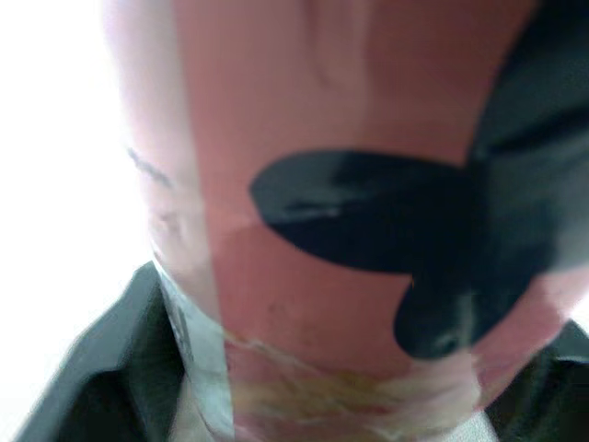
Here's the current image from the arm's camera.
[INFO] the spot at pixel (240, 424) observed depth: 6.6 cm
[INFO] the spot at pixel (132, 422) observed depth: 6.3 cm
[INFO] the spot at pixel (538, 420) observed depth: 6.1 cm
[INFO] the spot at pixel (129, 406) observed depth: 6.1 cm
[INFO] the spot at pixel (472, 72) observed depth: 4.2 cm
